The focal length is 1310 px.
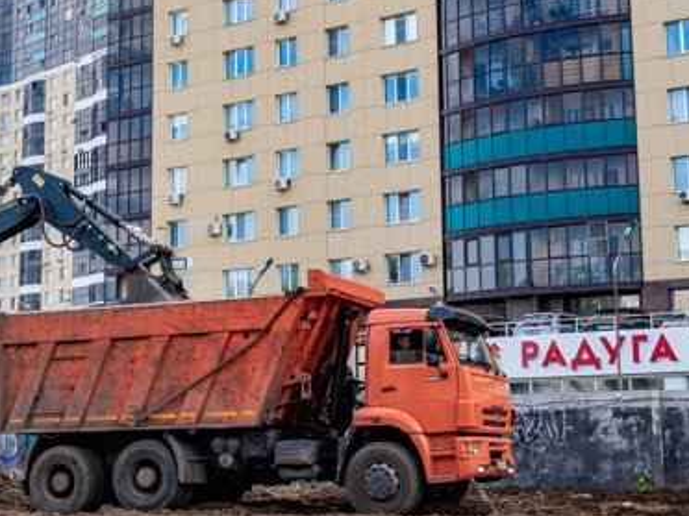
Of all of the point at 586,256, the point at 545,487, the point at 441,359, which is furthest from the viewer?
the point at 586,256

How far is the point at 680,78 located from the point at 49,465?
37.7 m

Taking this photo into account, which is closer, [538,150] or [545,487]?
[545,487]

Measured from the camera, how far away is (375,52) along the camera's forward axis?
60174 mm

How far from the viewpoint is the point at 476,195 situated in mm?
55861

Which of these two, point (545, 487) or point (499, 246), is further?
point (499, 246)

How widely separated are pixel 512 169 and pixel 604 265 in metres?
5.64

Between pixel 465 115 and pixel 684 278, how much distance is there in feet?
38.4

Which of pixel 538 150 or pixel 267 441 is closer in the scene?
pixel 267 441

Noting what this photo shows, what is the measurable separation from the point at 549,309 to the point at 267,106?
17290 mm

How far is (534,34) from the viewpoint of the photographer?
2162 inches

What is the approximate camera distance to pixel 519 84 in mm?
55043

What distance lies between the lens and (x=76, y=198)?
23.5 metres

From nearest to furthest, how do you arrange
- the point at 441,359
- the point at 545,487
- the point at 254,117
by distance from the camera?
the point at 441,359 < the point at 545,487 < the point at 254,117

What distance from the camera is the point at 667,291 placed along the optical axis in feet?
171

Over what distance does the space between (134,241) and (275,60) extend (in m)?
40.0

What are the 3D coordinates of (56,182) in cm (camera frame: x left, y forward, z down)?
(516, 2323, -136)

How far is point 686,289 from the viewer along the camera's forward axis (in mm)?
51684

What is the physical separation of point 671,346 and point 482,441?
27766mm

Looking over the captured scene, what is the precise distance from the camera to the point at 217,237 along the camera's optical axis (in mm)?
62510

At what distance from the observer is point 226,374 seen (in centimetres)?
2040

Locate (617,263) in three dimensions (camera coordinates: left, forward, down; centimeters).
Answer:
(-1052, 5120, 20)

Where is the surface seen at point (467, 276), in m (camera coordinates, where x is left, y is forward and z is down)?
(-5.18, 55.68, 0.77)
